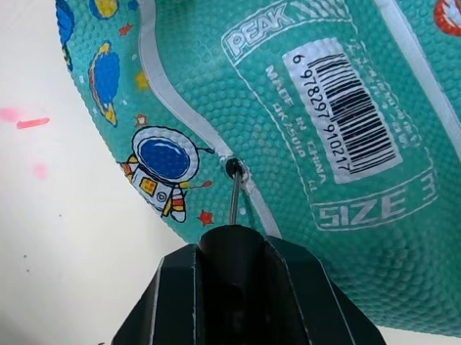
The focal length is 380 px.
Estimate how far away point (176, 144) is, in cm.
11.2
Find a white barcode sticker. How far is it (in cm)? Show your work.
Position in the image: (355, 136)
Opposite edges: (314, 42), (371, 175)
Size in the image = sqrt((371 - 314)^2 + (175 - 42)^2) = 145 px
Real size: about 3.6 cm
Distance = focal length * real size / size in the image = 380 * 3.6 / 145 = 9.4 cm
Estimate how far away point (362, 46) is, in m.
0.09
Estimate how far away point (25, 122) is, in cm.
18.0
